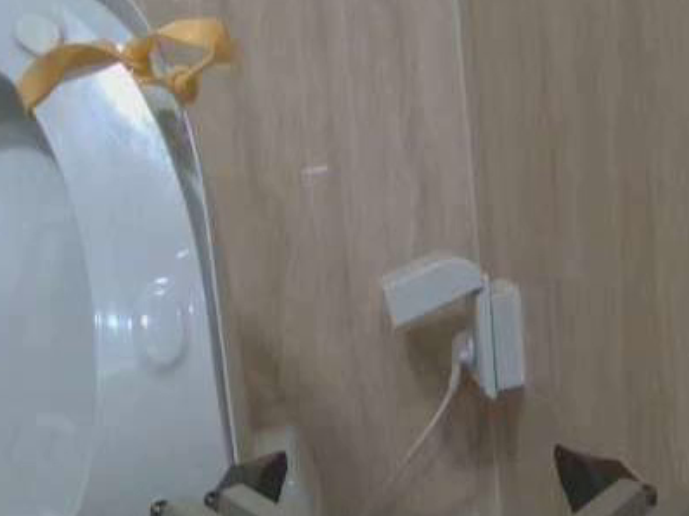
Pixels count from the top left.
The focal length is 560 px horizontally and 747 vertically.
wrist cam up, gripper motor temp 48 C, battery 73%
[request] What distance is the point at (x=37, y=90) from the camera at, in centimeters? Round it. Tell me briefly.
[reply] I'd say 46cm.
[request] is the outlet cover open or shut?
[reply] The outlet cover is flipped open.
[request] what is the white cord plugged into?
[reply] the white outlet box on the wall
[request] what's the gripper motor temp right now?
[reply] The gripper motor is at 48 C.
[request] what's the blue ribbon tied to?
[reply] the ribbon is yellow-orange, tied to the toilet seat
